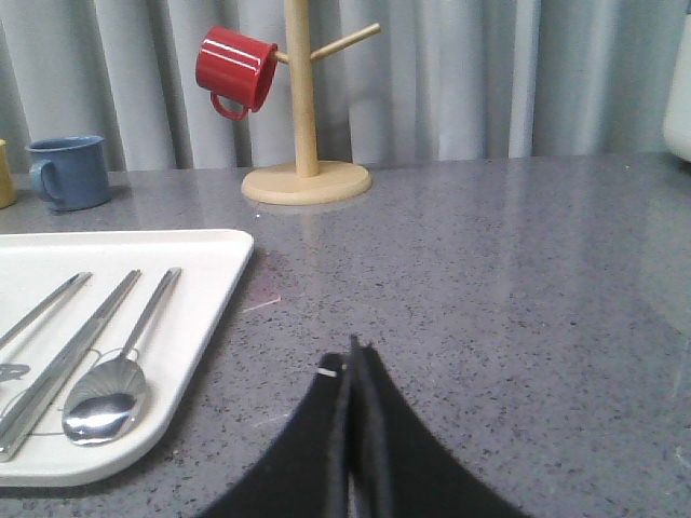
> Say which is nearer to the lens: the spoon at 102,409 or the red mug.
the spoon
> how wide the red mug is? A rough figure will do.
~77 mm
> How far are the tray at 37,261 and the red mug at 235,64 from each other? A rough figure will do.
~261 mm
